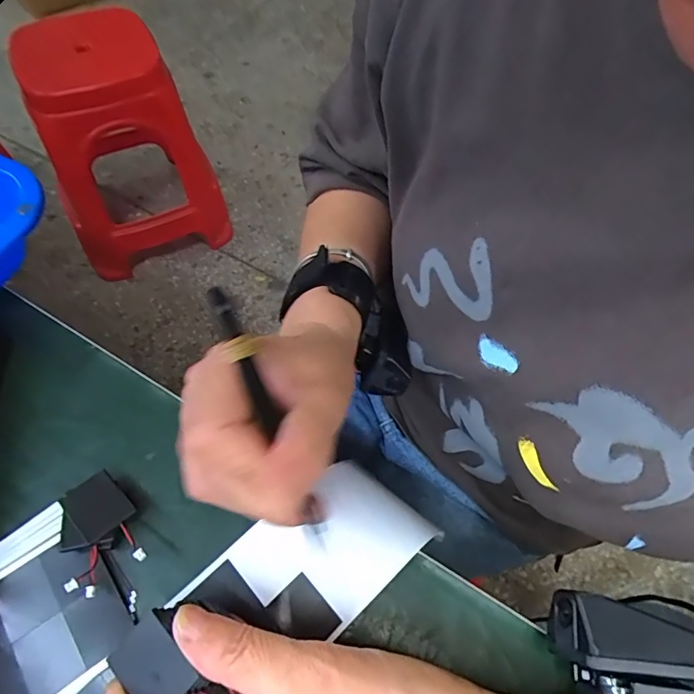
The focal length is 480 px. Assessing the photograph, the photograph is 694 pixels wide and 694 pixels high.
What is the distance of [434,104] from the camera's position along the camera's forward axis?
23.2 cm

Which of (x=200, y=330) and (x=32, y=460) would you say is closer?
(x=32, y=460)

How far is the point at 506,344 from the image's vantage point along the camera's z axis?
25.0 centimetres

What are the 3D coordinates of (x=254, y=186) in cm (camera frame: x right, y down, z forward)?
(-26.7, -46.4, 139.6)

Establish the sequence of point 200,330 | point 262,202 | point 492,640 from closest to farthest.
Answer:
point 492,640 → point 200,330 → point 262,202

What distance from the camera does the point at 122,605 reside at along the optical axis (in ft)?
0.747

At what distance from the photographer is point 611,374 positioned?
0.682ft

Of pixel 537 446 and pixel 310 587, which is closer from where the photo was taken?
pixel 310 587

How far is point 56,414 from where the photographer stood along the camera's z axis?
0.270m

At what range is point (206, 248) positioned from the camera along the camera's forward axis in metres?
1.302

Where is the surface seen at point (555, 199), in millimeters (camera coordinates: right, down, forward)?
(88, -62, 204)

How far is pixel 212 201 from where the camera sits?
47.90 inches

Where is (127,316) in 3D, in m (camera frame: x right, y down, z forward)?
(-0.528, -0.073, 1.151)

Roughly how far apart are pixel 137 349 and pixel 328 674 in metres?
1.056

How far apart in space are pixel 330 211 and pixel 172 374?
83.0cm

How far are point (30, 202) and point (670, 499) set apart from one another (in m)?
0.390

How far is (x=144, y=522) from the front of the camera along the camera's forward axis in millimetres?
249

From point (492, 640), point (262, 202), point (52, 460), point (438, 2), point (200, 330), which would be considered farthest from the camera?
point (262, 202)

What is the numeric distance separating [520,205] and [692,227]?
67mm

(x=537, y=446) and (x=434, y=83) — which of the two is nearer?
(x=434, y=83)

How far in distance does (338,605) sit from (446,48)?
0.262 metres

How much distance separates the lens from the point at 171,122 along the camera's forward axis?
1.103 metres

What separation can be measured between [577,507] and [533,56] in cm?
23.1
